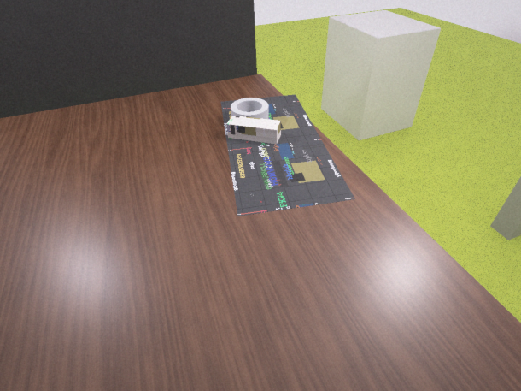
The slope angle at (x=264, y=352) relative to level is 0 deg.
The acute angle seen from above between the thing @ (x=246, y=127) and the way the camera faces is 72 deg.
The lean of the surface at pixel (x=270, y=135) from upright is 0 deg.
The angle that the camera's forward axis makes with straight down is 48 deg.
